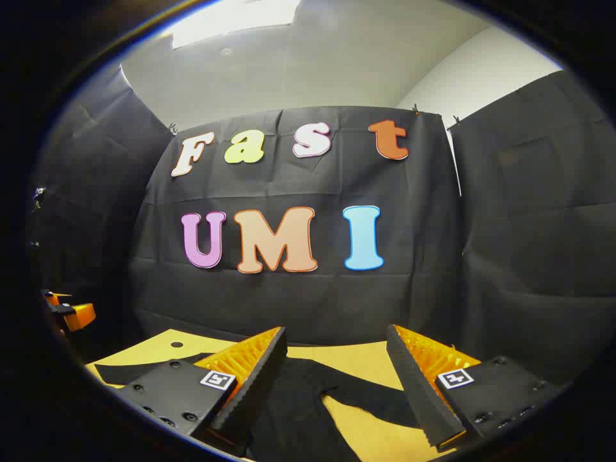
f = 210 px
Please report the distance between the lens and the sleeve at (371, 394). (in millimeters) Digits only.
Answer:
332
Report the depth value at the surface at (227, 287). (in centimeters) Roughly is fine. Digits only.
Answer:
88
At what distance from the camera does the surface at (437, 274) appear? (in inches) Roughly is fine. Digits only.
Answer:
30
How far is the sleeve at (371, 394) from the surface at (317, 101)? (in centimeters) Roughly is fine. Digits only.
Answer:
282
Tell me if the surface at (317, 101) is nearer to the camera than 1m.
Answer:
No
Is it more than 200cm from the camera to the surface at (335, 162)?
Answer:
No
